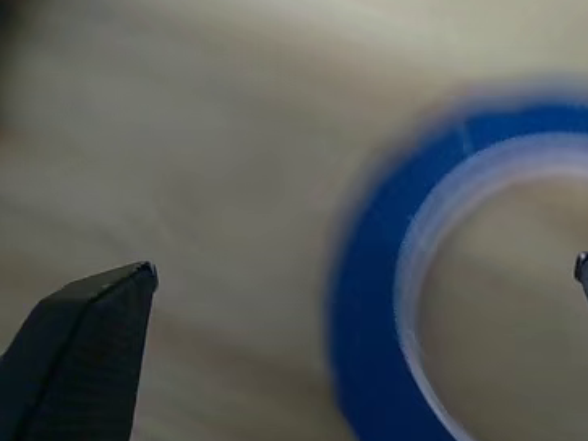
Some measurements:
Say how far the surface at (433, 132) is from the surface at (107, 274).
90 mm
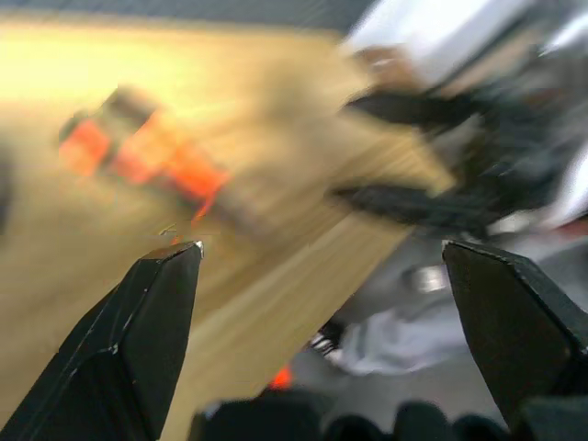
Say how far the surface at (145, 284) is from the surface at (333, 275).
245 mm
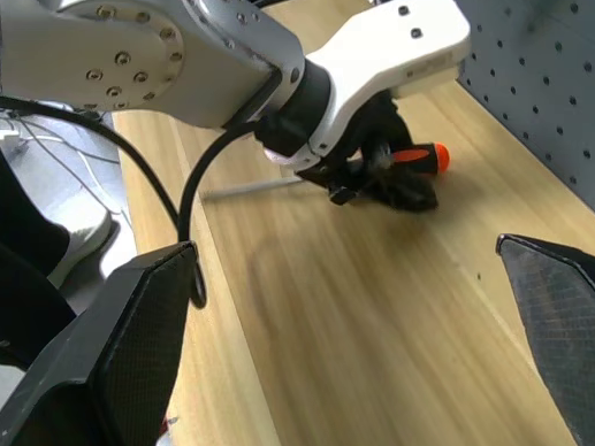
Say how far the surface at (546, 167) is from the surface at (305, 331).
221 mm
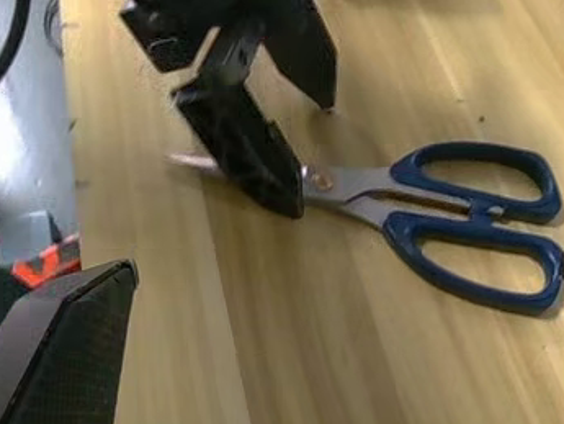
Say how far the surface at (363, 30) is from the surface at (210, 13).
145 mm
